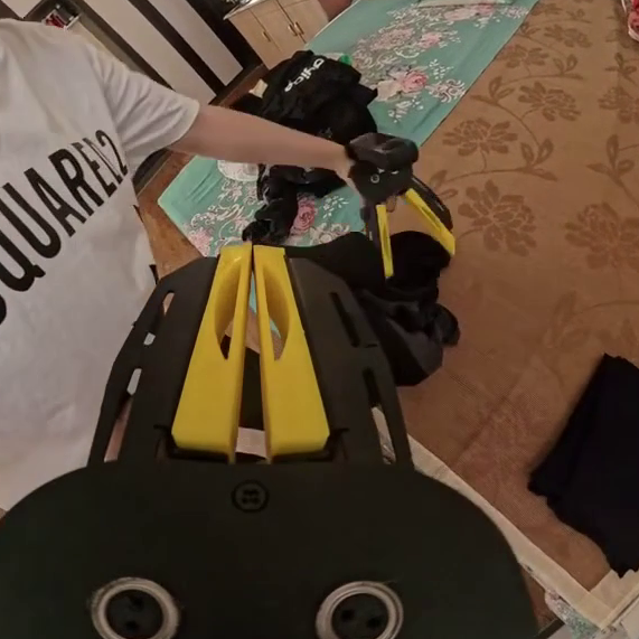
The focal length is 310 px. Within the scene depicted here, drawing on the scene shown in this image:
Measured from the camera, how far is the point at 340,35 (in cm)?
177.7

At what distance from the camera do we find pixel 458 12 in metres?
1.255

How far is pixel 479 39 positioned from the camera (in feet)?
3.742

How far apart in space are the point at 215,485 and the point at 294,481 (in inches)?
0.56

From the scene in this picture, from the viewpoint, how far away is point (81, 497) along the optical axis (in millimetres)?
42

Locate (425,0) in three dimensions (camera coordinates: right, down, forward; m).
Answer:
(0.925, -2.091, 1.399)

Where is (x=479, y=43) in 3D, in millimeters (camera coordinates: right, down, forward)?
(961, -1341, 1138)

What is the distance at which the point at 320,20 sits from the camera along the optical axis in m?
2.060

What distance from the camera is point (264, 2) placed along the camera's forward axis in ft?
6.715

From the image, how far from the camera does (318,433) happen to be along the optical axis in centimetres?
6.9

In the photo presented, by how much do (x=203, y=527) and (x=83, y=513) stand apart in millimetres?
22

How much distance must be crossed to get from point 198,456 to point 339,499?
31mm

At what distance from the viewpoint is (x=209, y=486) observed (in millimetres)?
51

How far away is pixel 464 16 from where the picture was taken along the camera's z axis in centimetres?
122.4

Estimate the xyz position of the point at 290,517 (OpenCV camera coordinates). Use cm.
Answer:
(-0.3, 3.5, 5.0)
